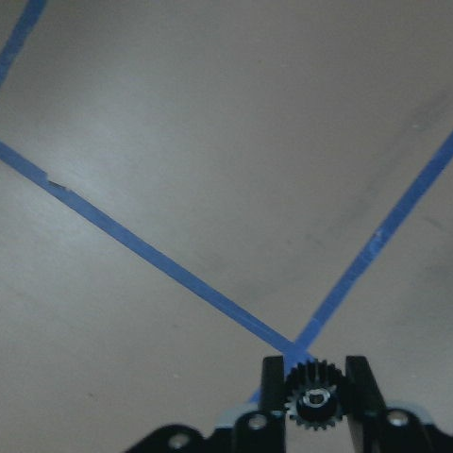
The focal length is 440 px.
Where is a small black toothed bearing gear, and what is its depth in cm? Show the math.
Pixel: (314, 382)
Edges: (314, 360), (314, 429)
Size in pixels = 429 - 360 = 69 px
Real size: about 2.3 cm
Distance from the camera = focal length * real size / size in pixels = 440 * 2.3 / 69 = 14.7 cm
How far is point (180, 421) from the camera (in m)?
0.300
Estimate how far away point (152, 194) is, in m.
0.272
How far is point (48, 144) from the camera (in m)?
0.269
